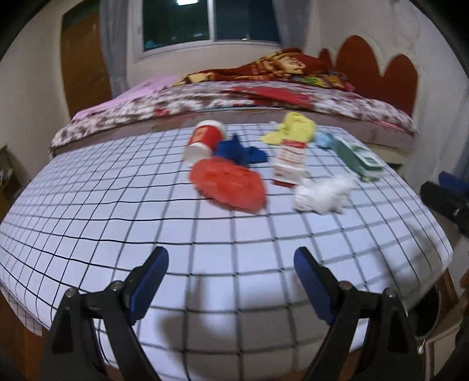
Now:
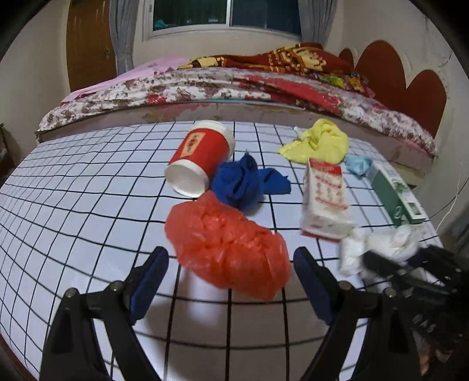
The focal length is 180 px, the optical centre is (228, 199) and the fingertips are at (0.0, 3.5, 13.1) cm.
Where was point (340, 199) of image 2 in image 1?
[299, 160]
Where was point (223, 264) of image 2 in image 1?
[225, 183]
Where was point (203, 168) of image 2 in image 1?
[209, 145]
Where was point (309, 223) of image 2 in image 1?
[275, 173]
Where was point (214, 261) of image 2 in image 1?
[219, 181]
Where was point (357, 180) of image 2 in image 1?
[323, 151]
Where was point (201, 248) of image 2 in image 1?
[212, 176]
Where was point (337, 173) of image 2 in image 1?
[304, 147]
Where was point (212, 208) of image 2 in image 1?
[216, 160]
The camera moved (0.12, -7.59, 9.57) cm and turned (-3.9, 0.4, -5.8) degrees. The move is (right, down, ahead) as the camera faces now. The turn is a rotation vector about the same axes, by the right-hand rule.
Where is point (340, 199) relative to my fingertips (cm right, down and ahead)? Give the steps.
In image 1: (299, 160)
Lens distortion: too large to triangulate
Estimated depth ≈ 16.8 cm
Right of the camera ≈ 12.1 cm
Down from the camera ≈ 0.0 cm
From the fingertips = (right, down, depth) - fingertips = (12.1, 0.0, 16.8) - (0.0, 3.5, 13.1) = (12.1, -3.5, 3.7) cm
Between the fingers? no
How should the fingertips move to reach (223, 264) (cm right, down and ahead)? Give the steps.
In image 1: (225, 183)
Lens distortion: small
Corrected for the turn = (225, 183) rotated by (3.9, -0.4, 5.8) degrees = (226, 170)
Shift in y = 170 - 264 = -94 px
Pixels from centre = 170 - 199 = -29 px
Depth = (focal length * move down - pixels from centre * move ahead) / shift = (180 * (-7.59) - (-29) * 9.57) / (-94) = (-1366.2 - (-277.53)) / (-94) = -1088.67 / (-94) = 11.6 cm
Right of the camera ≈ -0.3 cm
Down from the camera ≈ 4.4 cm
From the fingertips = (right, down, depth) - fingertips = (-0.3, 4.4, 11.6) - (0.0, 3.5, 13.1) = (-0.3, 0.9, -1.5) cm
Between the fingers? yes
